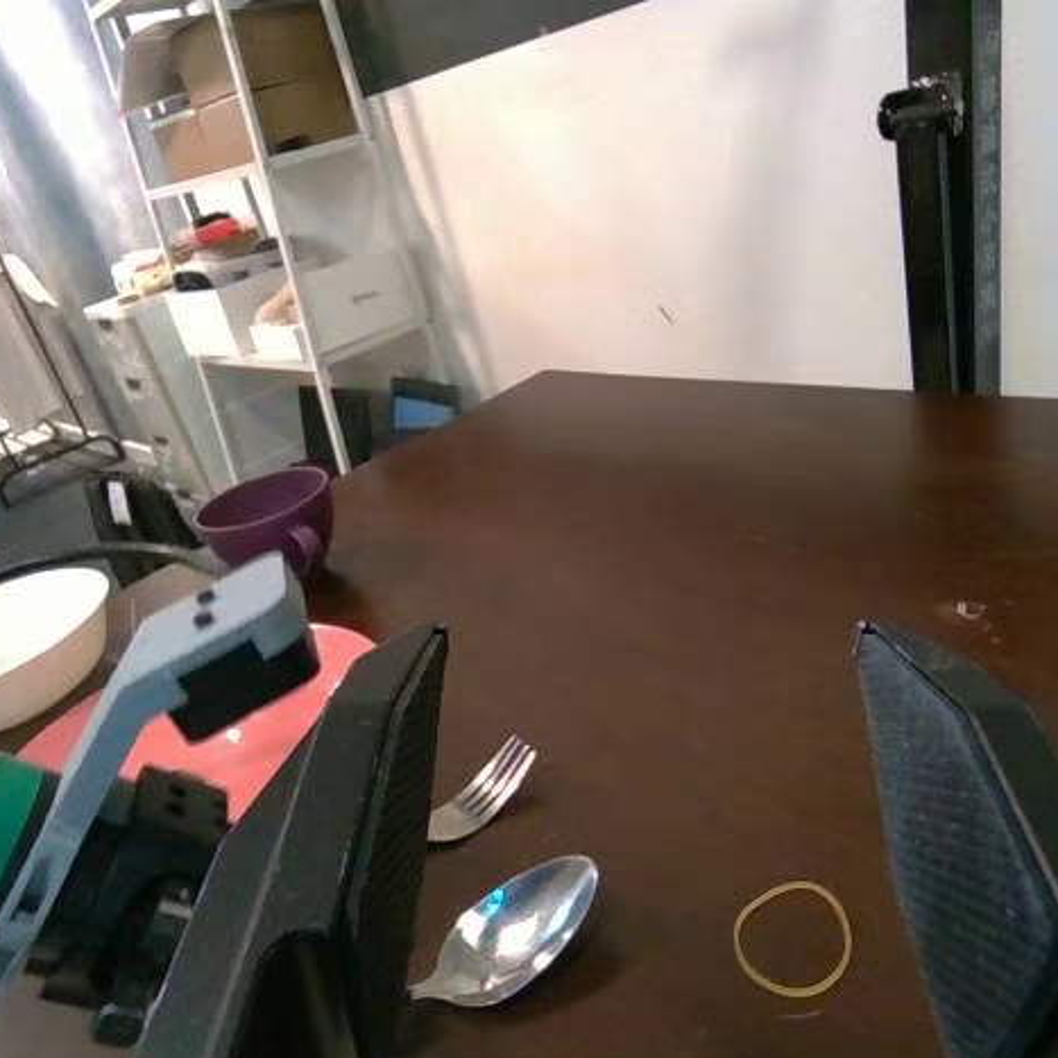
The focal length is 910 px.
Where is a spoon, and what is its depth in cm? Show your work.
Position in the image: (510, 939)
Opposite edges: (433, 998), (596, 868)
Span in pixels = sqrt((596 - 433)^2 + (998 - 868)^2) = 208 px
Actual span: about 6.9 cm
Depth = focal length * actual span / span in pixels = 910 * 6.9 / 208 = 30.2 cm
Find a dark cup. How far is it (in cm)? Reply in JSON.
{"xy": [263, 526], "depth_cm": 58.1}
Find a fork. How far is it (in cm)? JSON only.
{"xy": [454, 821], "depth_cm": 38.0}
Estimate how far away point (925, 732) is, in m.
0.088
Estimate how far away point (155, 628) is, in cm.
23.0
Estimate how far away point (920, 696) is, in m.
0.090
